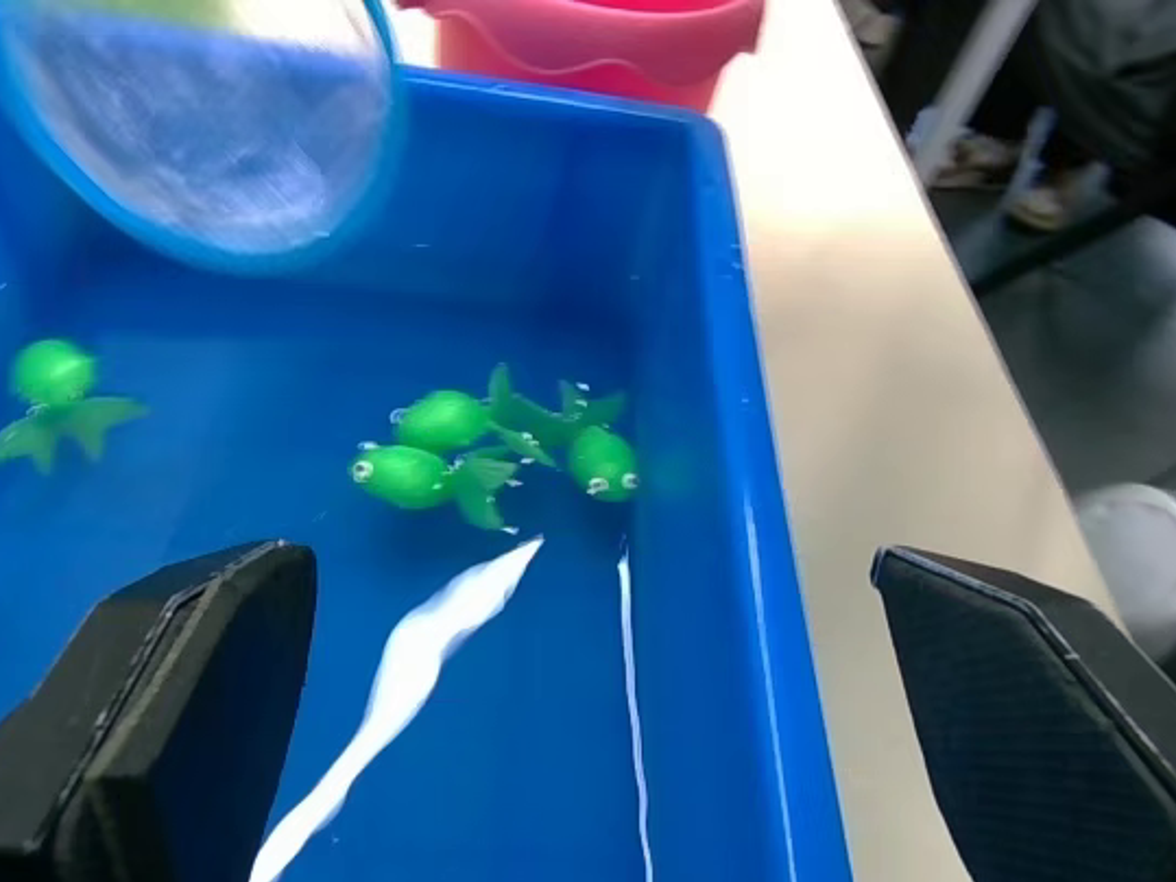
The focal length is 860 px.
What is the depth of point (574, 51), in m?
0.234
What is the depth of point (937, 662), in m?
0.085
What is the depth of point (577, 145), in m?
0.217
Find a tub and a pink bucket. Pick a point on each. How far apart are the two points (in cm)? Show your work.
Tub: at (749, 549), depth ≈ 14.2 cm
Pink bucket: at (596, 44), depth ≈ 23.3 cm
Offset across the image ≈ 13.6 cm
Depth offset = 23.3 - 14.2 = 9.1 cm
Straight-line distance = sqrt(offset across the image^2 + depth offset^2) = sqrt(13.6^2 + 9.1^2) = 16.4 cm
